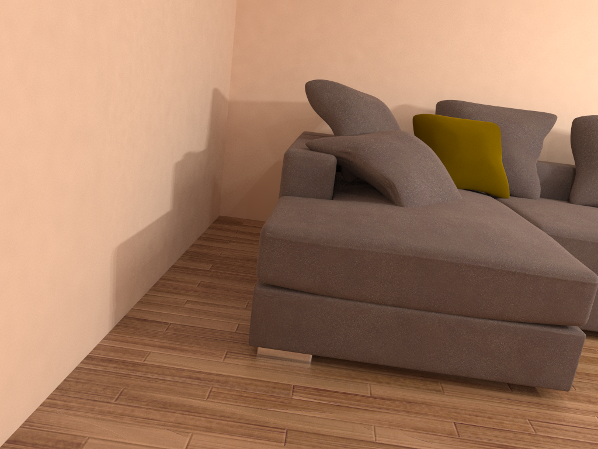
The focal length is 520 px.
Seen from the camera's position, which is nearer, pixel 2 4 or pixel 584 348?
pixel 2 4

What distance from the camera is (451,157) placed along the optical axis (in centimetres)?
313

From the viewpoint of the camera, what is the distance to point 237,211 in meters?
4.09

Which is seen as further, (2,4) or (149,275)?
(149,275)

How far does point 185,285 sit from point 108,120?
1081 millimetres

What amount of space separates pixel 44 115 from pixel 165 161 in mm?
1124

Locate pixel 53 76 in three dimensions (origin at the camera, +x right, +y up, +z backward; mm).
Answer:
(-695, 417, -1465)

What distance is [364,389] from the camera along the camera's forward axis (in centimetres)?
194

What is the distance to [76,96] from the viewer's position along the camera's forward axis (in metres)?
1.61

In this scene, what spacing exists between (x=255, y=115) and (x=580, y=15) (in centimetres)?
236

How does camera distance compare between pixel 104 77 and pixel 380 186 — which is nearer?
pixel 104 77

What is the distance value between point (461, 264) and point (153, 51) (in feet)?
5.04

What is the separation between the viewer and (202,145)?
128 inches

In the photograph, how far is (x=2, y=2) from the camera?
121 centimetres

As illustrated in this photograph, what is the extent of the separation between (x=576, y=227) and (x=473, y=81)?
1576 mm

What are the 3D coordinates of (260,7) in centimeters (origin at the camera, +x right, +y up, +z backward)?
(-28, 154, -370)

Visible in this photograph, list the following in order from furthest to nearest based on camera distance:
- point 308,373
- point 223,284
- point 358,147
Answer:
point 223,284 → point 358,147 → point 308,373

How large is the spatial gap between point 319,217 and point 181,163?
3.58 feet

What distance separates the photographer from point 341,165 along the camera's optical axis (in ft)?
8.68

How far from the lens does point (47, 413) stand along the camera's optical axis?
1603 mm

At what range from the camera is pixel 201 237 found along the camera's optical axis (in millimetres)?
3509

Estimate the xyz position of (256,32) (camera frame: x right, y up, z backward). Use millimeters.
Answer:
(-310, 1385, -3740)

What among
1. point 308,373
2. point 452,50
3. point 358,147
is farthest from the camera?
point 452,50
